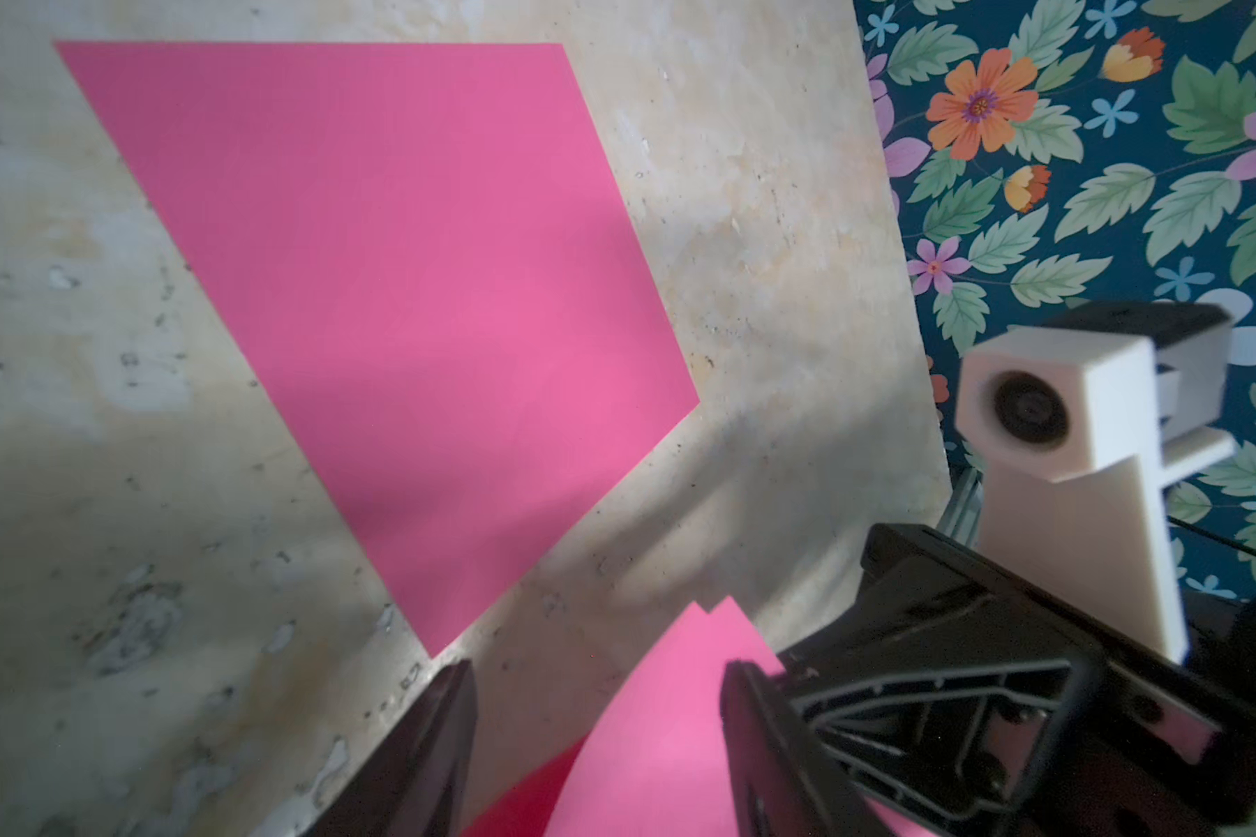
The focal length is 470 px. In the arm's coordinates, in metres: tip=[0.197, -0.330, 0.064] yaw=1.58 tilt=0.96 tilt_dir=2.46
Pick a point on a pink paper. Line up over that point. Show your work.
Pink paper: pixel (385, 196)
Going straight down, the gripper lands at: (481, 640)
Gap right in the picture ≈ -0.038 m
Gap up in the picture ≈ 0.113 m
Picture right, in the arm's axes = (cos(yaw), sin(yaw)) = (cos(1.58), sin(1.58)) = (-0.009, 1.000)
Picture up, in the arm's axes = (-sin(yaw), cos(yaw)) = (-1.000, -0.009)
Move = gap right * picture right + gap up * picture up = -0.038 * (-0.009, 1.000) + 0.113 * (-1.000, -0.009) = (-0.113, -0.039) m
New position = tip + move = (0.197, -0.330) + (-0.113, -0.039) = (0.084, -0.369) m
Distance to move = sqrt((-0.113)^2 + (-0.039)^2) = 0.120 m
Already lined up (within 0.02 m)? 0.120 >= 0.02, so no
